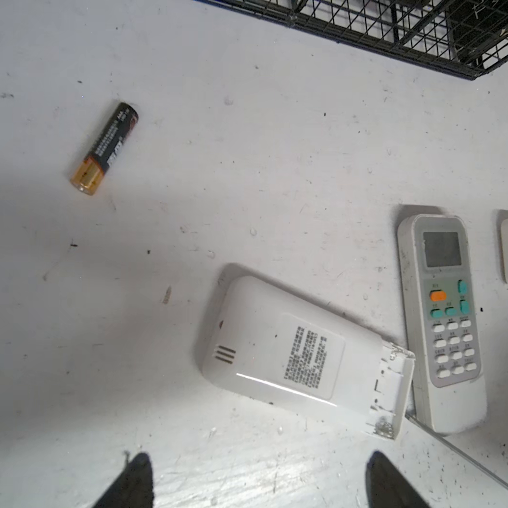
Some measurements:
To get the white remote sliding away from the battery located at (100, 157), which side of it do I hit, right or left, camera view?
[A] left
[B] right

A

Would cropping away the right half of the photo leave the white remote in it?
[A] yes
[B] no

B

Is it true that the battery located at (100, 157) is closer to the camera than the white remote?
[A] no
[B] yes

B

Moving the white remote and the battery located at (100, 157) only sideways so that one eclipses the other as seen from the camera, which gets eclipsed, the battery located at (100, 157) or the white remote?
[A] the white remote
[B] the battery

A

In the camera image, does the battery located at (100, 157) fail to be on the gripper's right?
[A] yes
[B] no

A

Which has less clearance from the photo's bottom edge, the white remote or the battery located at (100, 157)?
[A] the battery
[B] the white remote

B

